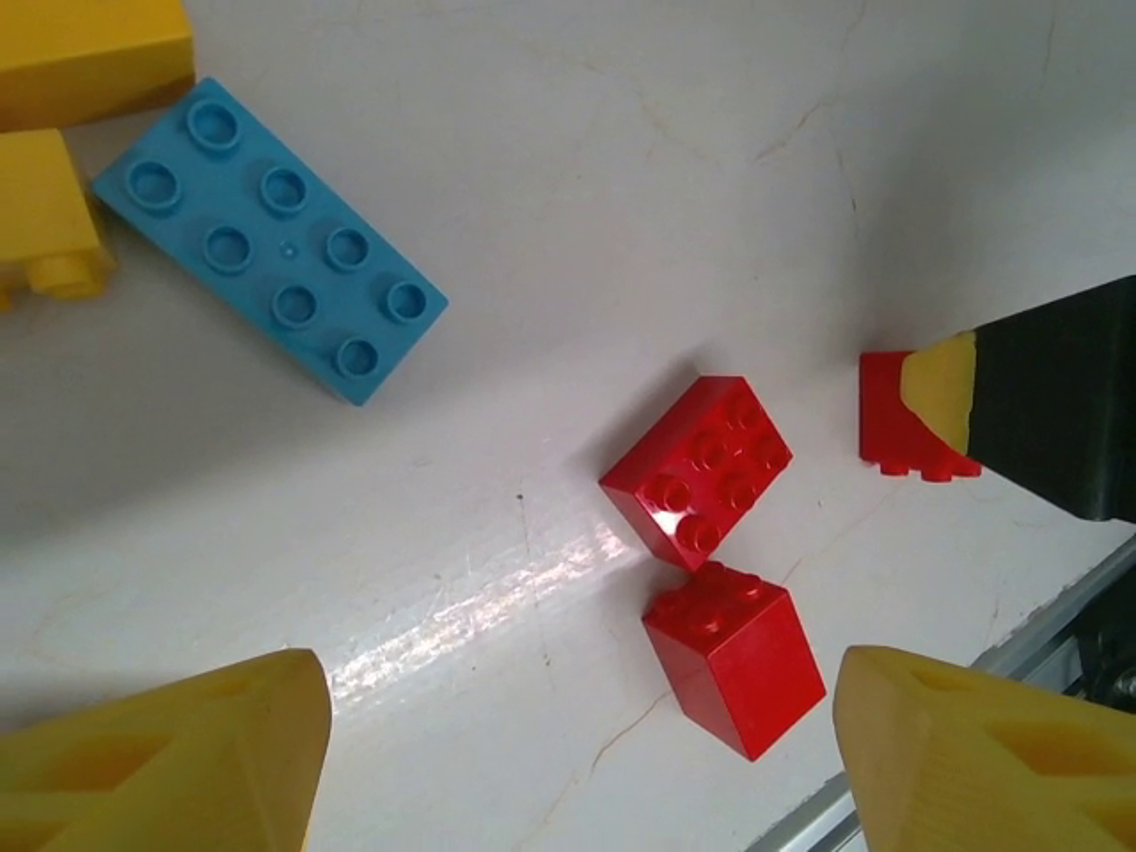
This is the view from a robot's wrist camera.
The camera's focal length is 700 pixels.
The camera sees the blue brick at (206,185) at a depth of 13.3 cm.
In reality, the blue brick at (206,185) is 3.1 cm wide.
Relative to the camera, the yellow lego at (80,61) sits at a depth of 11.5 cm.
